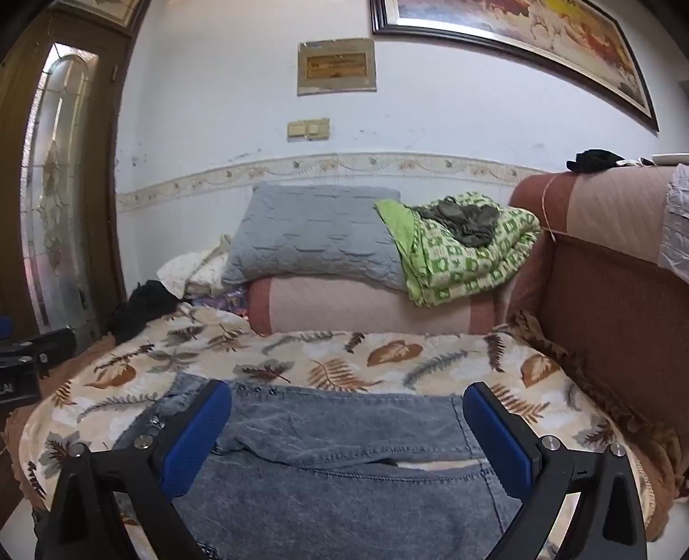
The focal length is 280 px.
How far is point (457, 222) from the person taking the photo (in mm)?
803

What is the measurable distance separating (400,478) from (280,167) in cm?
111.0

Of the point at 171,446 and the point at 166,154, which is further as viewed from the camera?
the point at 166,154

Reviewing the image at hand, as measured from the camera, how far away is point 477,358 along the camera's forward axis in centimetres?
65.3

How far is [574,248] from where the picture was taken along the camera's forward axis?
60.5cm

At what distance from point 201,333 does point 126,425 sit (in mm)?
416

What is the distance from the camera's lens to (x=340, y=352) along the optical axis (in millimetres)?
730

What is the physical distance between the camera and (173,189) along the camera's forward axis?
1121mm

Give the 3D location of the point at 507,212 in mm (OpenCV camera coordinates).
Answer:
(501, -216, 743)

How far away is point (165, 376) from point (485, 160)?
132.5cm

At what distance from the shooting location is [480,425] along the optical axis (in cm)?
8.8

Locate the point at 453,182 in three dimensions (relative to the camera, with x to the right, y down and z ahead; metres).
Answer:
(0.432, -0.396, 1.013)

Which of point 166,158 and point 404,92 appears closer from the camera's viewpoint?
point 404,92

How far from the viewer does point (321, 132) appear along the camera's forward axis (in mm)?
1020

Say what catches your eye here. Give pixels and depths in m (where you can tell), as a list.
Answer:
- jeans (340,492): 0.302 m
- framed painting (512,29)

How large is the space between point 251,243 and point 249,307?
0.701 feet

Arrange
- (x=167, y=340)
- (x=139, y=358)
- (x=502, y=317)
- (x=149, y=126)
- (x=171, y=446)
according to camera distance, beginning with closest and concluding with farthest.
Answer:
(x=171, y=446) → (x=139, y=358) → (x=167, y=340) → (x=502, y=317) → (x=149, y=126)

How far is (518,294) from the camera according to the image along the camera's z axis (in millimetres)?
778
